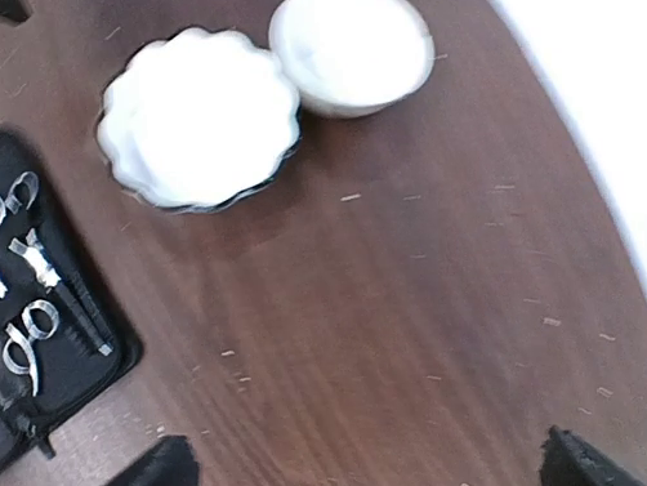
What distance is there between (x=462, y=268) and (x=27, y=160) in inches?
14.16

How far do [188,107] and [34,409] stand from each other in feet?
0.78

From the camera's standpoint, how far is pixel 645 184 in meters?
0.39

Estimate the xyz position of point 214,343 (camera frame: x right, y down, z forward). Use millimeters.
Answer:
(-77, 70, 297)

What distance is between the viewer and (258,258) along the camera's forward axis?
1.034ft

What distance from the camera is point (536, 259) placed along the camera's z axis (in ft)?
1.23

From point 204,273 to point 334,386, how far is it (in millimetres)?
124

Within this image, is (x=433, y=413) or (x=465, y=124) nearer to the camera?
(x=433, y=413)

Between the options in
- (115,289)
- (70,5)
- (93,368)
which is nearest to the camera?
(93,368)

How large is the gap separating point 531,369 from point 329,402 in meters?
0.19

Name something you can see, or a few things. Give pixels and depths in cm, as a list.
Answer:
- round white bowl [348, 43]: 29.6 cm
- scalloped white bowl [199, 117]: 28.0 cm
- scissors [1, 201]: 26.4 cm

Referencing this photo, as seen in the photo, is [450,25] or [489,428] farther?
[450,25]

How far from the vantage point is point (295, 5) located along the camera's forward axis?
0.949 feet

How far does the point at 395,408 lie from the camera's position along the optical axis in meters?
0.32

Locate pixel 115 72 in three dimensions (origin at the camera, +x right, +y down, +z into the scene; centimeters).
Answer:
(-17.3, -13.6, 31.2)

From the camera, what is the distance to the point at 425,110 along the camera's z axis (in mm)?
374

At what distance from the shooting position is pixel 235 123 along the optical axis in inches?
11.24

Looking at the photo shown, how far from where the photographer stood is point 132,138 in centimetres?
26.5
